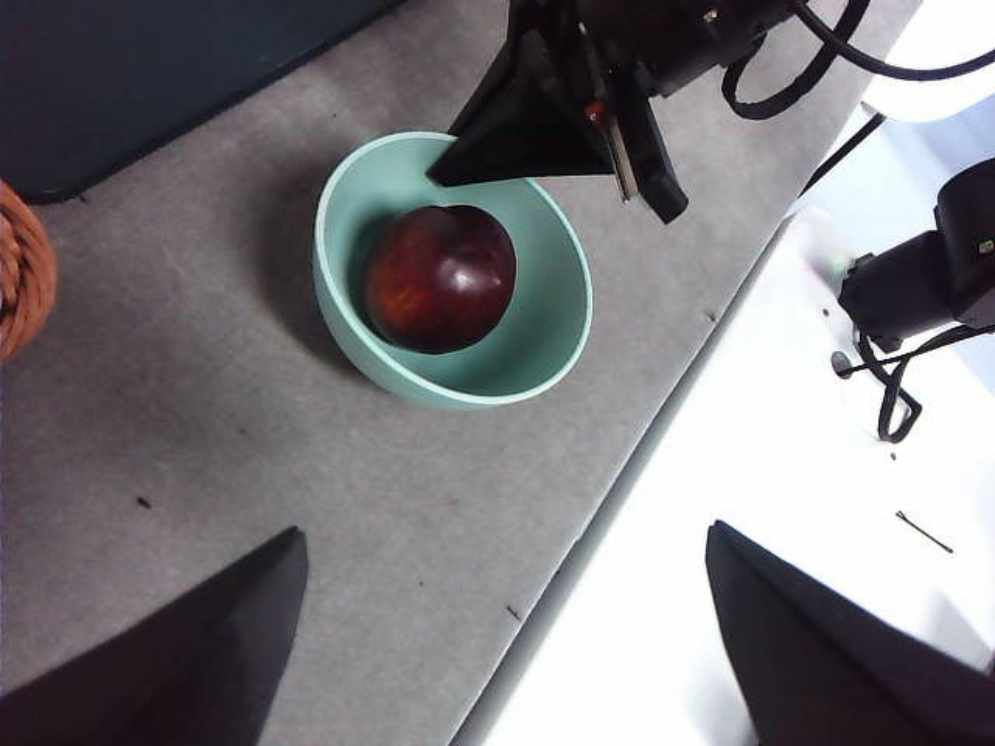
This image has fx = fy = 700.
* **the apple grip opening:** 6.1 centimeters
